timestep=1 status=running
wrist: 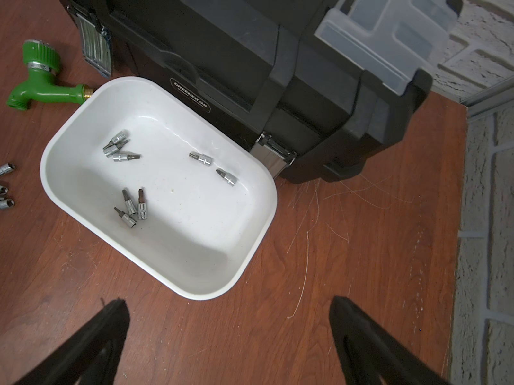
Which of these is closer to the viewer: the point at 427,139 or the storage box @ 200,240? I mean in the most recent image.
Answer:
The storage box @ 200,240
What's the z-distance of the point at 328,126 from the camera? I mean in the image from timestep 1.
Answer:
7.6 inches
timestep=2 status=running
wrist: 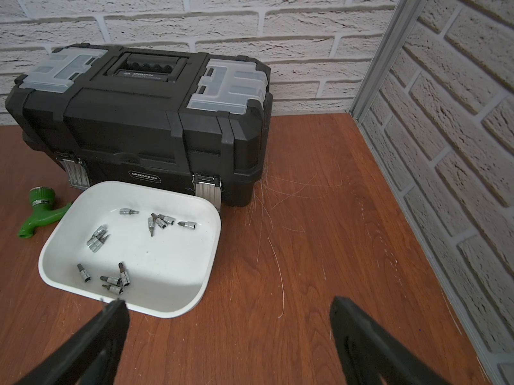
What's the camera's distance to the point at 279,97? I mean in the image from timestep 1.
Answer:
7.2 inches
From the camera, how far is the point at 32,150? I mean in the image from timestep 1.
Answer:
9.7 inches
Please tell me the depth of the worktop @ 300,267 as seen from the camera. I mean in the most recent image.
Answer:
14.3 inches
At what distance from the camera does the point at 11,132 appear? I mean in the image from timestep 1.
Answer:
9.5 inches
